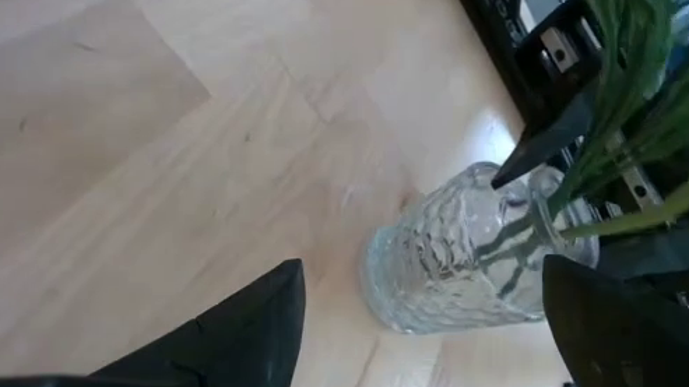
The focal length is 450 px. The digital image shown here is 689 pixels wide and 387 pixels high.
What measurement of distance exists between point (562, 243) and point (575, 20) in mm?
126

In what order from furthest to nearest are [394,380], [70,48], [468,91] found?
[468,91], [394,380], [70,48]

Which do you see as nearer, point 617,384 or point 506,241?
point 617,384

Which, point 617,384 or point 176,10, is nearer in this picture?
point 617,384

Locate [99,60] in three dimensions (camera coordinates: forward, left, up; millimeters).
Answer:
(163, 85, 46)

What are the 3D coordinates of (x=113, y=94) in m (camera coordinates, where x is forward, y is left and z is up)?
(0.163, 0.080, 0.035)

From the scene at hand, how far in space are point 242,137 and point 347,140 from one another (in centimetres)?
6.5

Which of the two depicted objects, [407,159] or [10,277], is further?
[407,159]

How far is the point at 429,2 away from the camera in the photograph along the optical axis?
346 mm

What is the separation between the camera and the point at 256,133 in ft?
0.666

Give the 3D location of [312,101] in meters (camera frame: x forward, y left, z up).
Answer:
(0.232, 0.016, 0.047)

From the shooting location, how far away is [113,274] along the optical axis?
0.150 m

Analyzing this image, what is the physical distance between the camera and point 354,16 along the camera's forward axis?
273 mm

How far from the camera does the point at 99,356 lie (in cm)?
14.2

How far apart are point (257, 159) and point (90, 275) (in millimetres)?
79

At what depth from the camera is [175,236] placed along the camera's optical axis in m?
0.167

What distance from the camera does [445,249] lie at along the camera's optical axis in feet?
0.608

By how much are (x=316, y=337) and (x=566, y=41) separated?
0.191 metres

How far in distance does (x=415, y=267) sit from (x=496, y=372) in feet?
0.482

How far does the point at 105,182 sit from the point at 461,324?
15.5 centimetres

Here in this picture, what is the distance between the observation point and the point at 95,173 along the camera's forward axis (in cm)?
15.3

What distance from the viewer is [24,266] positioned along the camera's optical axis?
0.135 m

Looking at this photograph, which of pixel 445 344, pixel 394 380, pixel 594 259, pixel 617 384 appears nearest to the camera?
pixel 617 384
